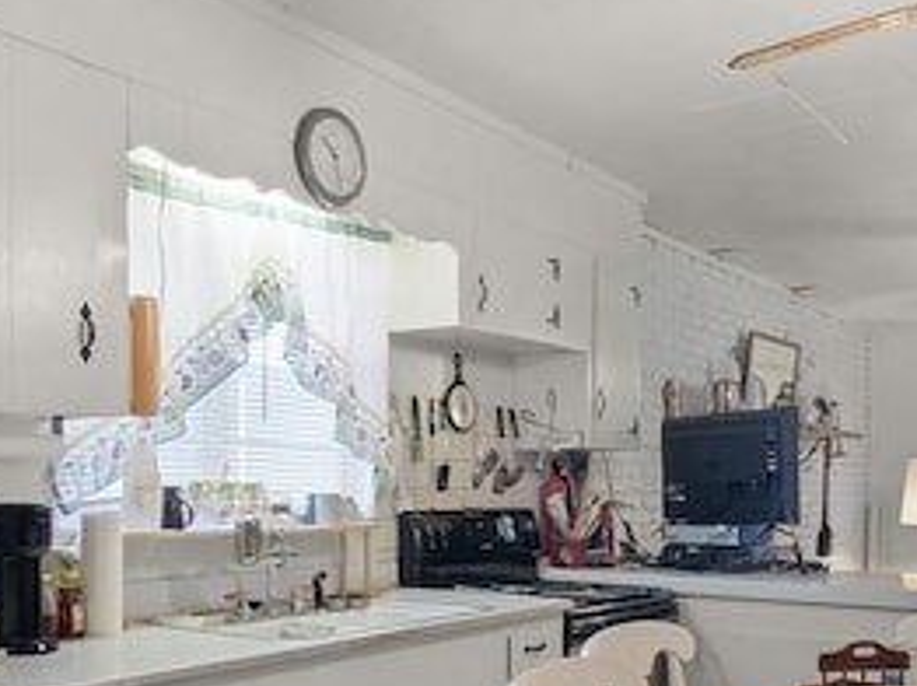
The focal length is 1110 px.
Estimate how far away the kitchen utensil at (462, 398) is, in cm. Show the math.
Edges: (462, 354), (447, 428)
Actual size: about 27.1 cm
Size in the image = sqrt((462 - 447)^2 + (428 - 354)^2) = 76 px
Distance = focal length * actual size / size in the image = 1110 * 27.1 / 76 = 395.8 cm
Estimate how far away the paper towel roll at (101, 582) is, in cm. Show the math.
Edges: (101, 510), (103, 637)
Actual size: about 29.0 cm
Size in the image = sqrt((103 - 101)^2 + (637 - 510)^2) = 127 px
Distance = focal length * actual size / size in the image = 1110 * 29.0 / 127 = 253.5 cm
